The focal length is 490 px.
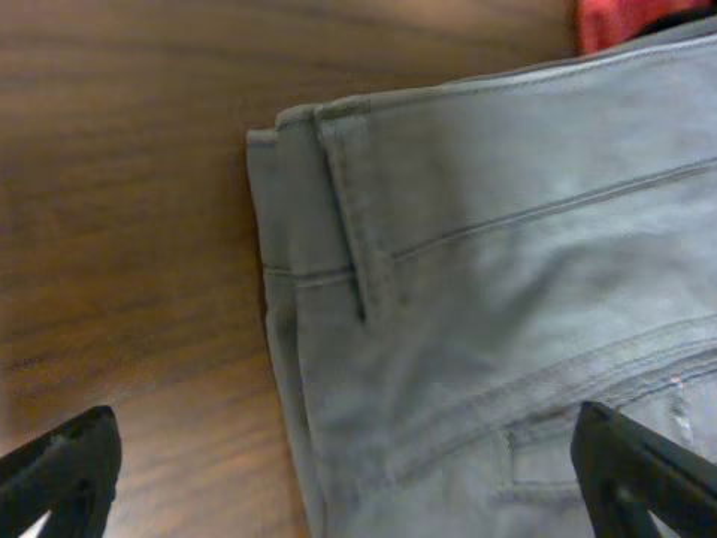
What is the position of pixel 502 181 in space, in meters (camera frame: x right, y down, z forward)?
(0.044, -0.027, 0.149)

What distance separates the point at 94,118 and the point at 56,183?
0.019 metres

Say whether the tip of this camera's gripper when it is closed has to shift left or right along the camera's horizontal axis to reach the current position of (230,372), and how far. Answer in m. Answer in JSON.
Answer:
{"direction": "left", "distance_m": 0.032}

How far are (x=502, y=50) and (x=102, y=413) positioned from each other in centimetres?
17.3

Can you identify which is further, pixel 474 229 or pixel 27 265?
pixel 474 229

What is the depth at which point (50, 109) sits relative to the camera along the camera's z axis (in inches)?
4.43

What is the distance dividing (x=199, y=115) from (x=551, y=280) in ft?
0.379

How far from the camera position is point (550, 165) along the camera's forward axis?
0.156 m

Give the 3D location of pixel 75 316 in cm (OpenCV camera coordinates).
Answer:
(-6.9, 1.2, 11.5)

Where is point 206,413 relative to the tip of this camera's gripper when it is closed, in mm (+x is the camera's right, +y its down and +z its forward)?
(-38, 5, 36)

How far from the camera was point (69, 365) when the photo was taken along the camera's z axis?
115 millimetres

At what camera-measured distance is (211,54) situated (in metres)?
0.130

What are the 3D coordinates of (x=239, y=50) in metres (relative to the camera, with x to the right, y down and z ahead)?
(-0.033, -0.061, 0.134)

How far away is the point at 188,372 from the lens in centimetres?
12.8

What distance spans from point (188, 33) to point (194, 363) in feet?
0.291

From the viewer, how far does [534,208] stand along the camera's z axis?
153 mm

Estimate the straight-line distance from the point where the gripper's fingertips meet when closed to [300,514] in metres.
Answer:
0.064

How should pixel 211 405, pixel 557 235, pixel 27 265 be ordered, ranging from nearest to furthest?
pixel 27 265 < pixel 211 405 < pixel 557 235

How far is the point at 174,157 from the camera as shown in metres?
0.126

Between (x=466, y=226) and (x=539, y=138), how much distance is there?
0.040 meters

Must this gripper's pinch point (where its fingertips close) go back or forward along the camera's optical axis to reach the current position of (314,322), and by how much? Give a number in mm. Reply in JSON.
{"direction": "forward", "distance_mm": 36}

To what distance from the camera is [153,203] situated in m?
0.123

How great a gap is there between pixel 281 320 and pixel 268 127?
0.181 ft

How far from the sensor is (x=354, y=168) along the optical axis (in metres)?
0.132

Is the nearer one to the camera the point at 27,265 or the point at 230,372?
the point at 27,265

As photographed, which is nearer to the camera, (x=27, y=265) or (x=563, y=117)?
(x=27, y=265)

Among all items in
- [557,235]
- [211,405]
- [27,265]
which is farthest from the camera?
[557,235]
